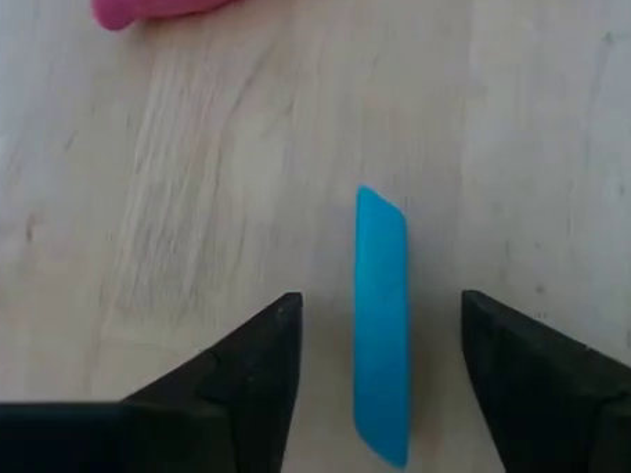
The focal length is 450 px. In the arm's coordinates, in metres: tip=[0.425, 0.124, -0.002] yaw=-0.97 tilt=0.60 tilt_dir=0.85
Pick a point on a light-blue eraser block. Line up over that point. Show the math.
Light-blue eraser block: at (381, 224)
Spot straight below the gripper: (378, 307)
Error right in the image ≈ 0.002 m
Error up in the image ≈ 0.018 m
Image right, in the arm's axes = (cos(yaw), sin(yaw)) = (cos(-0.97), sin(-0.97)) = (0.565, -0.825)
Image up, in the arm's axes = (-sin(yaw), cos(yaw)) = (0.825, 0.565)
Move = error right * image right + error up * image up = 0.002 * (0.565, -0.825) + 0.018 * (0.825, 0.565) = (0.016, 0.009) m
New position = tip + move = (0.425, 0.124) + (0.016, 0.009) = (0.441, 0.133) m
Length of the move = sqrt(0.016^2 + 0.009^2) = 0.018 m
Already lined up (within 0.02 m)? 0.018 < 0.02, so yes
